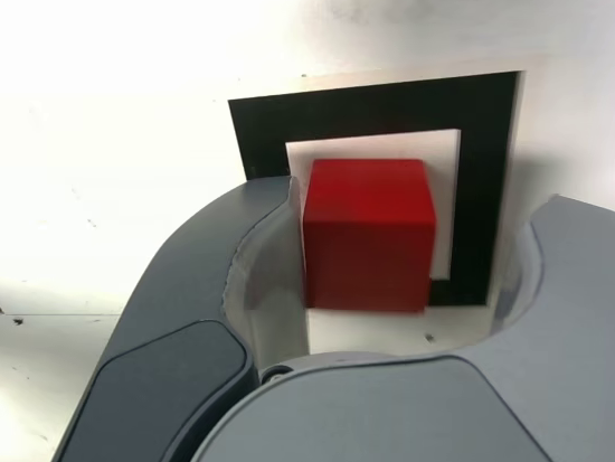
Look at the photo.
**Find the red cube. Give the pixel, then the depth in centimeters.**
[369, 233], 13.4 cm

